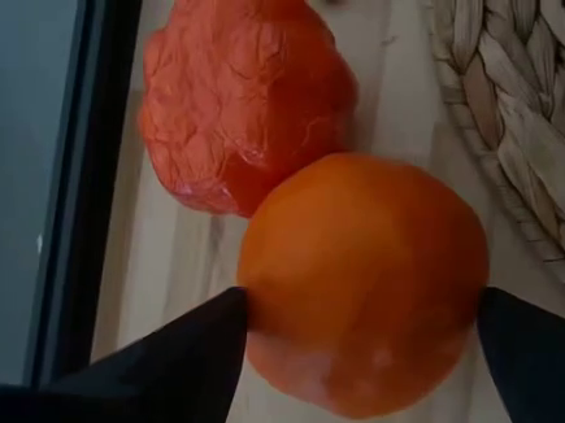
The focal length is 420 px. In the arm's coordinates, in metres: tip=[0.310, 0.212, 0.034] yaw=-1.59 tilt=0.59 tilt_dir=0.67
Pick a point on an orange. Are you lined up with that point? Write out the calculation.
Orange: pixel (363, 261)
Spot straight below the gripper: (371, 310)
Offset right in the image ≈ 0.005 m
Offset up in the image ≈ 0.012 m
Image right, in the arm's axes = (cos(yaw), sin(yaw)) = (cos(-1.59), sin(-1.59)) = (-0.019, -1.000)
Image up, in the arm's axes = (-sin(yaw), cos(yaw)) = (1.000, -0.019)
Move = offset right × image right + offset up × image up = 0.005 × (-0.019, -1.000) + 0.012 × (1.000, -0.019) = (0.012, -0.005) m
New position = tip + move = (0.310, 0.212) + (0.012, -0.005) = (0.322, 0.207) m
Distance to move = √(0.012² + (-0.005)²) = 0.013 m
Lined up (within 0.02 m)? 0.013 < 0.02, so yes
